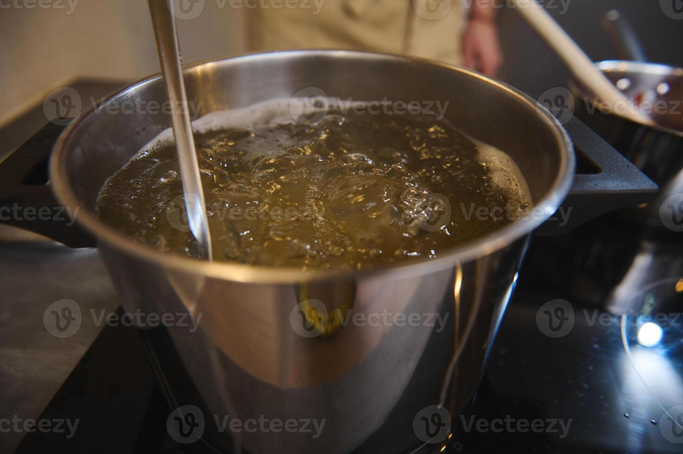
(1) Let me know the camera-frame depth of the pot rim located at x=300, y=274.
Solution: about 9.3 inches
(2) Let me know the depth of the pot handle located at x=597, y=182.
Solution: about 12.8 inches
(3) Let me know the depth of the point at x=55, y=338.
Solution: about 16.8 inches
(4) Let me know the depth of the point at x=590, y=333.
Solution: about 17.3 inches
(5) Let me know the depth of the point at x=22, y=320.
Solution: about 17.2 inches
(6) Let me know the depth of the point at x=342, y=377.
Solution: about 11.3 inches
